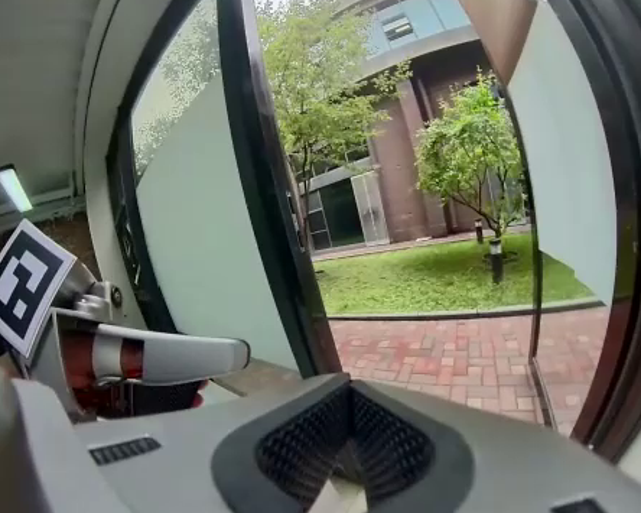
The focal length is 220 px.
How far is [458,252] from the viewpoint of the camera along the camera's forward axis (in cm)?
381.1

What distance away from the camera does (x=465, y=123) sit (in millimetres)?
2226

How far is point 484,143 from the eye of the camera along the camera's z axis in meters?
2.25

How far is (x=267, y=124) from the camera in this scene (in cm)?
53.8

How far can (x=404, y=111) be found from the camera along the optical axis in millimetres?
5678

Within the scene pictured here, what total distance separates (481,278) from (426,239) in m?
4.17

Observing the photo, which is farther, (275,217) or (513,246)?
(513,246)

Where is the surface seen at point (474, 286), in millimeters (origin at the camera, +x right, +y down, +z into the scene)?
(1842, 359, 2208)

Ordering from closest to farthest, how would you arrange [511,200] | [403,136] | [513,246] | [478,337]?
[478,337]
[511,200]
[513,246]
[403,136]

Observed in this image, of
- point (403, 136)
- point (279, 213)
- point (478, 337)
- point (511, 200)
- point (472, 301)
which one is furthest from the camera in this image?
point (403, 136)

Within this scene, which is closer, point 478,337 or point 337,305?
point 478,337

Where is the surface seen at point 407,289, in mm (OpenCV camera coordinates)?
(1208, 461, 2822)

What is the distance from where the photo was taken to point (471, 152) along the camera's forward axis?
2.40 meters

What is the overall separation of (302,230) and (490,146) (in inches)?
125.82

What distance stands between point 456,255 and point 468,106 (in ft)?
8.54

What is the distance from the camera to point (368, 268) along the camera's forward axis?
4607 mm

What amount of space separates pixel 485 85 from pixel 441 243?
12.295 ft

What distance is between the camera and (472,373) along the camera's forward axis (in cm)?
110.4

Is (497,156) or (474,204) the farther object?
(474,204)

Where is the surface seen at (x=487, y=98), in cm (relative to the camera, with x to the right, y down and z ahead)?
(222.6, -222.4, 209.6)

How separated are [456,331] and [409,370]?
611 mm

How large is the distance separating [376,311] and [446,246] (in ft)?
10.64

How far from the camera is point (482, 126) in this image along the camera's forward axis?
6.659ft
